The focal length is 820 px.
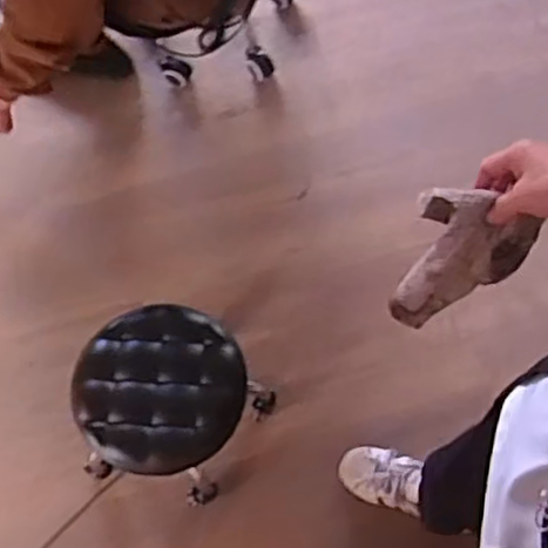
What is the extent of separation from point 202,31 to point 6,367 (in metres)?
0.649

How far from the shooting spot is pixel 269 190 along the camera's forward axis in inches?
57.62

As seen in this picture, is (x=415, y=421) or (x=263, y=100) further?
(x=263, y=100)

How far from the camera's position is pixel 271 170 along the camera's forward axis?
1.470 m

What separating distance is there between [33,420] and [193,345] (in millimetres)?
341

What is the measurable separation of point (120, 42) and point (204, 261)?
444mm

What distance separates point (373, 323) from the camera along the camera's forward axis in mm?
1361

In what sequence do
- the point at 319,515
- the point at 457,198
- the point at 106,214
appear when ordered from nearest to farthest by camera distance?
the point at 457,198, the point at 319,515, the point at 106,214

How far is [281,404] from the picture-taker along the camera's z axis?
4.325 ft

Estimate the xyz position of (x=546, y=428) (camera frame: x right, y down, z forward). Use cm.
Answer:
(16.2, 9.2, 47.5)

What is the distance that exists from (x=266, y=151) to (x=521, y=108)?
489 mm

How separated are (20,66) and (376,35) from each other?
0.676m

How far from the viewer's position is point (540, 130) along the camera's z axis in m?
1.528

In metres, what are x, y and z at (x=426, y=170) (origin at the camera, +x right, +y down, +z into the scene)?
(0.284, -0.191, 1.513)

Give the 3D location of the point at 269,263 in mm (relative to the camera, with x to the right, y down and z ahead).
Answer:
(-8, -19, 1488)

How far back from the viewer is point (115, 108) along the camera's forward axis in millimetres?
1542

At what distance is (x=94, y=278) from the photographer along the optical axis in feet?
4.737

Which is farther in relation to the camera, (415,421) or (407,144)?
(407,144)

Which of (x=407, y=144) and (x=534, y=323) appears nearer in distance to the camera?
(x=534, y=323)

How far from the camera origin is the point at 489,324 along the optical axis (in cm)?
134.7

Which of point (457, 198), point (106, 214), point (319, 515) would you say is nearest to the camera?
point (457, 198)

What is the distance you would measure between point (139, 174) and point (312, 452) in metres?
0.569

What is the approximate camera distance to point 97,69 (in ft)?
5.088
